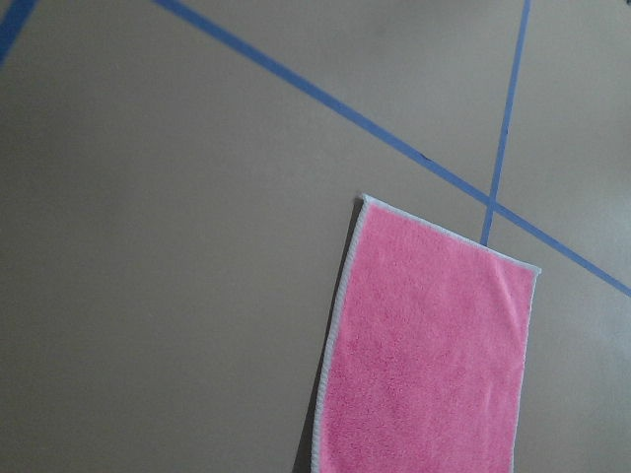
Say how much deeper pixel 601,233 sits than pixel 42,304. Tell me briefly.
Measured from the camera, pixel 601,233 sits behind pixel 42,304 by 12.6 inches.
